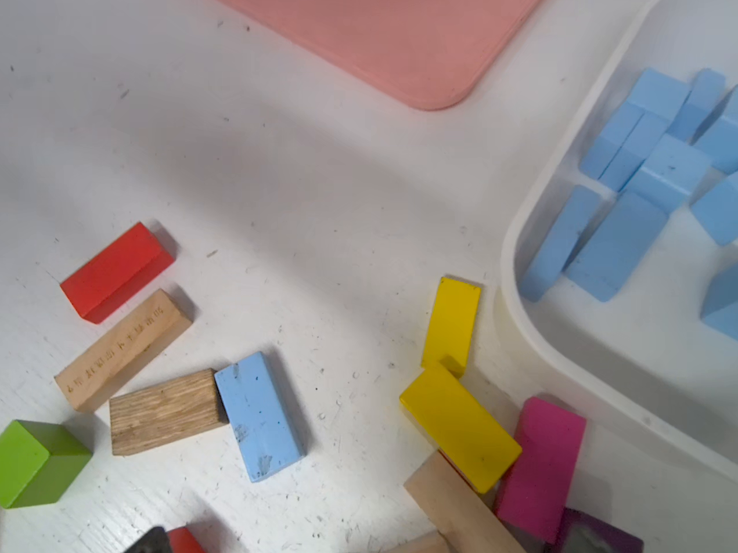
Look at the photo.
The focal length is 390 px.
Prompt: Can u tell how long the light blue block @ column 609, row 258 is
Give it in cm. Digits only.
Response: 6.4

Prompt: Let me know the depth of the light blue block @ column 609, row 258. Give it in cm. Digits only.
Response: 22.5

